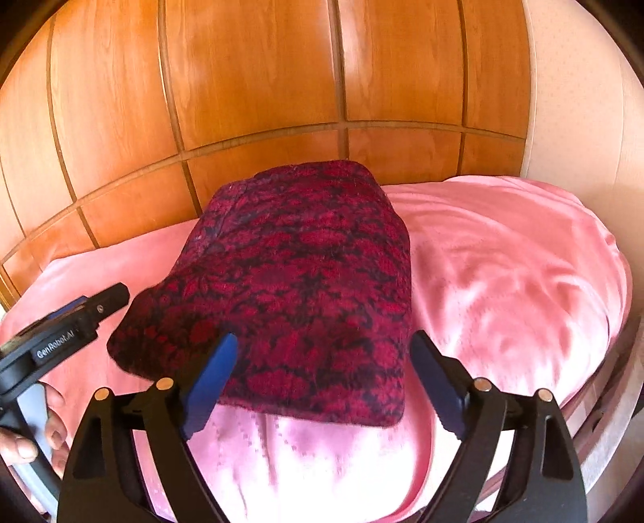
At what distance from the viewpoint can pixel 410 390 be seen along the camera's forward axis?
0.198 m

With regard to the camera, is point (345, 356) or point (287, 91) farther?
point (287, 91)

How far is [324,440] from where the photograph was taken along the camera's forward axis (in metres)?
0.172

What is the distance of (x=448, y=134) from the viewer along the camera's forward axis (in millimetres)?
554

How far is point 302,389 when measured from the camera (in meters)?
0.126

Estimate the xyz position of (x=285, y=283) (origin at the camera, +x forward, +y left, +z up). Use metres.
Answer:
(0.162, 0.024, -0.009)

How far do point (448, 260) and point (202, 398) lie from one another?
345 mm

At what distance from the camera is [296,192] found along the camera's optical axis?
226 mm

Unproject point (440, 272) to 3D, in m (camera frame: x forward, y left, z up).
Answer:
(0.311, -0.162, -0.004)

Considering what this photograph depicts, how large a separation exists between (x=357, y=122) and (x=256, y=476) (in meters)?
0.650

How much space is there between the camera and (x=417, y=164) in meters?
0.603

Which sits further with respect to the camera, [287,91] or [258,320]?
[287,91]

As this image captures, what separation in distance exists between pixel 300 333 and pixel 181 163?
544 mm

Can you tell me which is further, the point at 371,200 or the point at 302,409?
the point at 371,200

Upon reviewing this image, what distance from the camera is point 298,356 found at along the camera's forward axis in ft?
0.443

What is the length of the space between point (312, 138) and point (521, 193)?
570 mm

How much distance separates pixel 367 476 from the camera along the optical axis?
14.7cm
